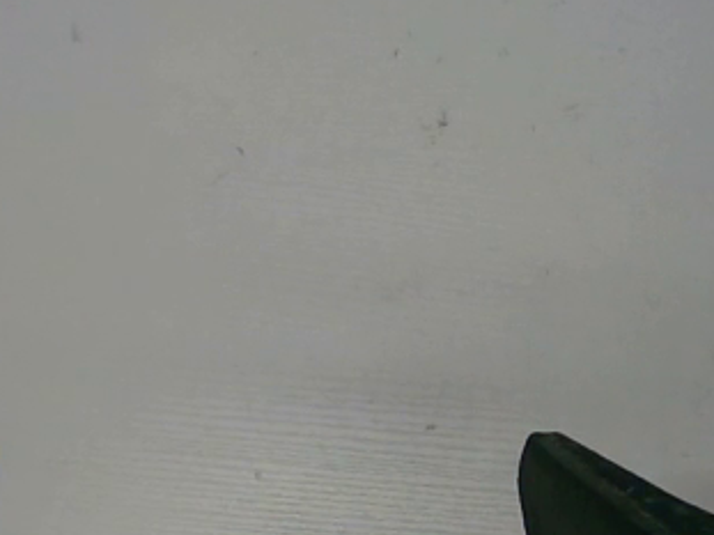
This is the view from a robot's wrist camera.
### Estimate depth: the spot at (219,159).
42.6 centimetres.

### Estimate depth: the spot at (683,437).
36.9 centimetres.

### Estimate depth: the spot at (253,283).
40.2 centimetres.

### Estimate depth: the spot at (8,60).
45.4 centimetres.

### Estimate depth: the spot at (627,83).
43.3 centimetres.

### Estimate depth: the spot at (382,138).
42.7 centimetres.

